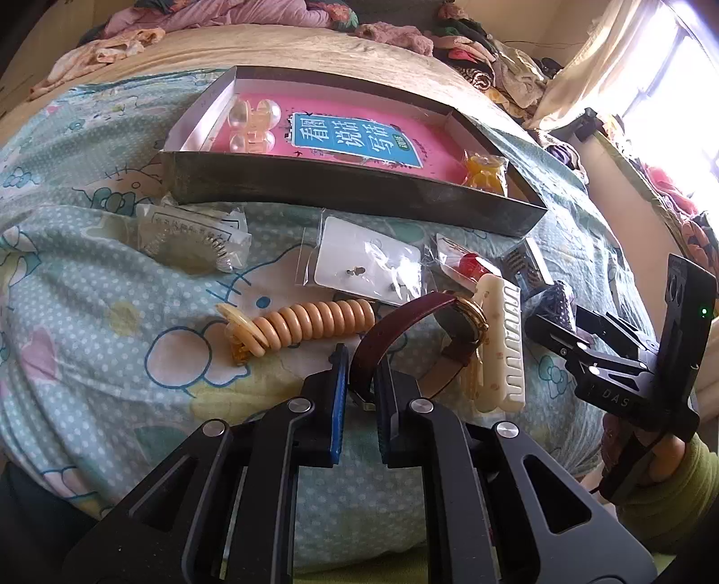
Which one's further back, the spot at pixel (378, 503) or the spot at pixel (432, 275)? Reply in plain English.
The spot at pixel (432, 275), it's more distant.

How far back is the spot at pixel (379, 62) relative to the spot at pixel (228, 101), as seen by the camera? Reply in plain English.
About 34.0 centimeters further away.

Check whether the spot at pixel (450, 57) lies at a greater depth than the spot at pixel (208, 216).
Yes

